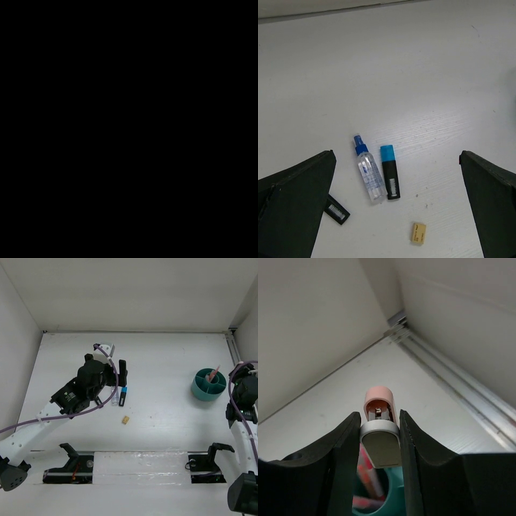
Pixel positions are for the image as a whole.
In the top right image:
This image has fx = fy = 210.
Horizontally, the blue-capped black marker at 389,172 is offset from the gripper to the left.
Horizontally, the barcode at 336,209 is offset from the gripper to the left.
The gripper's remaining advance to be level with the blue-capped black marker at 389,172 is 114 mm.
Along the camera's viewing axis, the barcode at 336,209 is 372 mm out.
